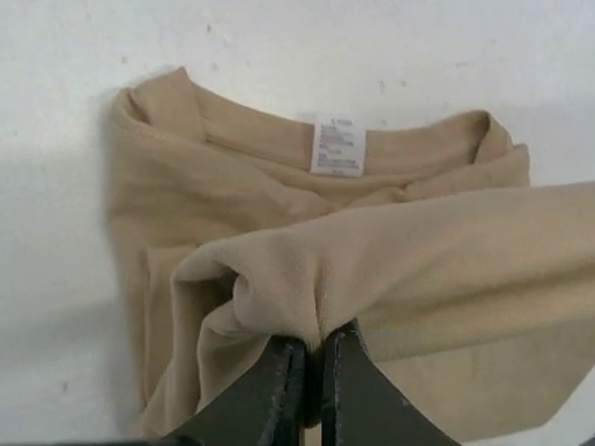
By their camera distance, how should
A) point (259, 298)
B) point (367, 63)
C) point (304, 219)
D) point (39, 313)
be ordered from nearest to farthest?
point (259, 298)
point (39, 313)
point (304, 219)
point (367, 63)

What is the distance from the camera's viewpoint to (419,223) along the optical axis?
0.148 meters

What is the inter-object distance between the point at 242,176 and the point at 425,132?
121 mm

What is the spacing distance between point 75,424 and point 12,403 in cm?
2.7

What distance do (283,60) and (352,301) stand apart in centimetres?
20.4

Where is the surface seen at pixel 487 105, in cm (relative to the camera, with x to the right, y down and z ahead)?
(12.1, -7.5, 36.2)

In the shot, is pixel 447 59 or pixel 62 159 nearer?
pixel 62 159

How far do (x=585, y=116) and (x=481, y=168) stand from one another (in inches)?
4.81

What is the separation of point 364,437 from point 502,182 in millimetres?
301

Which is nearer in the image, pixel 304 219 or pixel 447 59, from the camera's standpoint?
pixel 304 219

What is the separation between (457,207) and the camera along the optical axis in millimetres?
155

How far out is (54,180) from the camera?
0.261m

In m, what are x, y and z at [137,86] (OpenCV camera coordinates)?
(-0.072, -0.062, 0.275)

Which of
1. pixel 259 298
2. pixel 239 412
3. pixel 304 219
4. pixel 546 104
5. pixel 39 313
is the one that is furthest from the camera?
pixel 546 104

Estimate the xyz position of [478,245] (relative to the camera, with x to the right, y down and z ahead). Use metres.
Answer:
(0.048, 0.006, 0.151)

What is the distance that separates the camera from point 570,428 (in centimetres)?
38.6

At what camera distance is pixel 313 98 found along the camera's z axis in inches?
12.31

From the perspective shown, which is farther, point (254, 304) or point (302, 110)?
point (302, 110)

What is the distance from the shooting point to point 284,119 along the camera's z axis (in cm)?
30.1

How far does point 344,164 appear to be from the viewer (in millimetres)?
316

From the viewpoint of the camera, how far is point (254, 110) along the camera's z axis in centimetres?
29.4

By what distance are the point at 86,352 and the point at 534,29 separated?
0.335 meters

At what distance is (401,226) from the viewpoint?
14.6 cm
